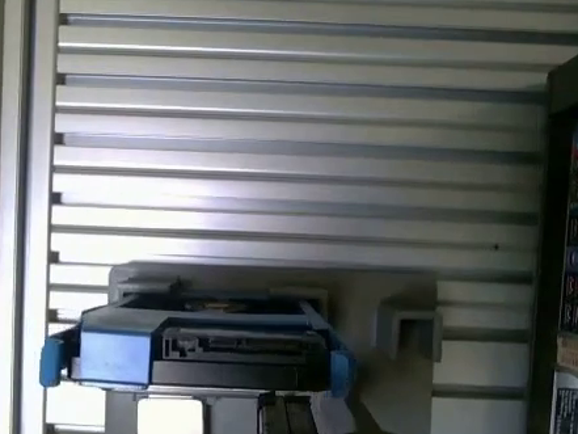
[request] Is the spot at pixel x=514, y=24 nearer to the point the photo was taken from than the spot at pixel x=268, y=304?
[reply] No.
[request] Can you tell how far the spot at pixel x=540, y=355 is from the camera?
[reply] Approx. 13.6 inches.
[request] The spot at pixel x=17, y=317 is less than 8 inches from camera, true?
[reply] No.
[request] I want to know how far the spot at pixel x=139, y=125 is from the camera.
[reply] Approx. 13.6 inches.
